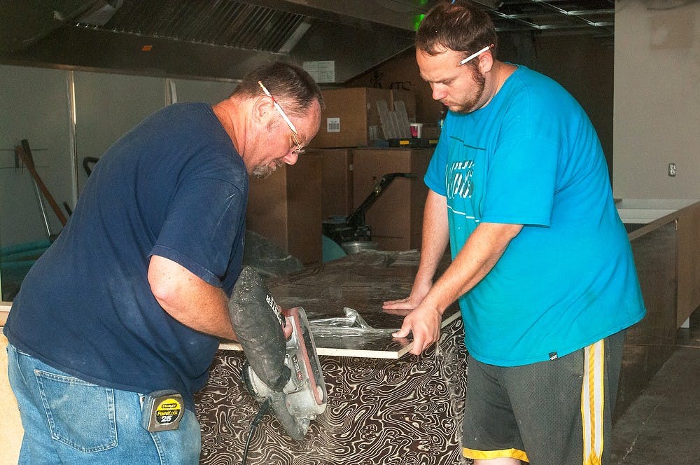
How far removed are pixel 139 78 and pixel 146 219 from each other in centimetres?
337

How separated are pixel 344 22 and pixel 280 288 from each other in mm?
2037

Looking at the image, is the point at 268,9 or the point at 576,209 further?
the point at 268,9

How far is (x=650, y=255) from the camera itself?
339 centimetres

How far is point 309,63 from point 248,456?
362 cm

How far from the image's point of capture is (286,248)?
4.33 m

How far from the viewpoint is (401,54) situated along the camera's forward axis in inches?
271

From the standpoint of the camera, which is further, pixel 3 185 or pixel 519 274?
pixel 3 185

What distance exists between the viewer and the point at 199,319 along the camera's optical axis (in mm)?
1303

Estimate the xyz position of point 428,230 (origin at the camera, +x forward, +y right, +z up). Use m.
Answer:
(2.18, 0.23, 0.01)

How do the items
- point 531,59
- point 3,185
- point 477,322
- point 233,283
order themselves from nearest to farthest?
point 233,283, point 477,322, point 3,185, point 531,59

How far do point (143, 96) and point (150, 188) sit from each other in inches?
134

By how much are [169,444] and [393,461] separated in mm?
908

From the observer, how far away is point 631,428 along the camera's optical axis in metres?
3.32

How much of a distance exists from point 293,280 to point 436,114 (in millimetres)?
4492

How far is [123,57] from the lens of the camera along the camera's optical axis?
4.09m

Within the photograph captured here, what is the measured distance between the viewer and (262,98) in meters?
1.48

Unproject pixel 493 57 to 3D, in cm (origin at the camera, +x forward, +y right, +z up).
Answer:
(172, 33, 40)

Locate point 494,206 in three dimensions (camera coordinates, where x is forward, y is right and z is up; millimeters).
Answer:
(1618, 314, 57)

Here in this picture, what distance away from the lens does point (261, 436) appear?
83.4 inches

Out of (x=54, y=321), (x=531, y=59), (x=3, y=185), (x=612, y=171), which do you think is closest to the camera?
(x=54, y=321)

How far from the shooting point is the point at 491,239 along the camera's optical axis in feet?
5.36

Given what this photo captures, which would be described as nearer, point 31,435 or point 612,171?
point 31,435
